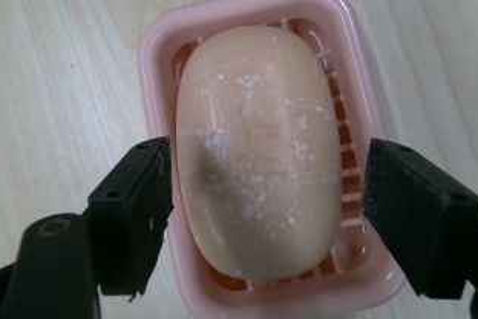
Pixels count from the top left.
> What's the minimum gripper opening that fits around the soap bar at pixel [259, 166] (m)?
About 0.056m across.
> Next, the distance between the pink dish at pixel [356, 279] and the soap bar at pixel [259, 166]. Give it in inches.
They're about 2.2in apart.
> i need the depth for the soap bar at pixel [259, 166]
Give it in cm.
I'd estimate 11.1cm.
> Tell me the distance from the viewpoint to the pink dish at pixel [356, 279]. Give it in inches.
The depth is 4.8in.
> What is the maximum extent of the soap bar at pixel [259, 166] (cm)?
I make the soap bar at pixel [259, 166] about 9.0cm.
